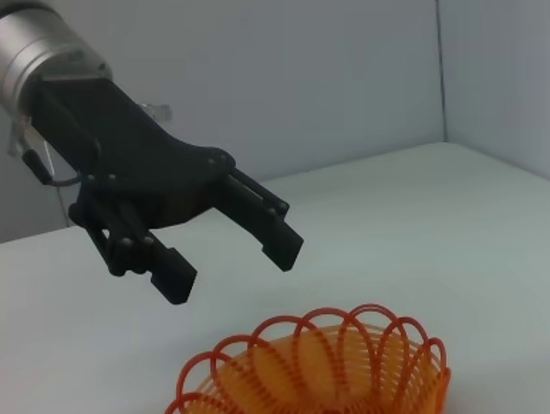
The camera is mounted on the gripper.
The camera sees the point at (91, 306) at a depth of 69.8 centimetres.
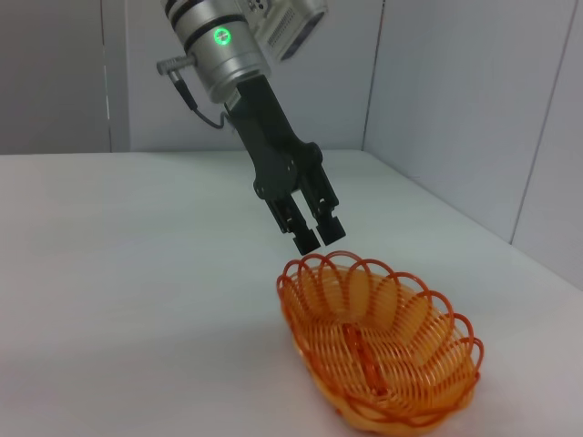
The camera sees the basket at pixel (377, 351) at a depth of 42.8 centimetres.
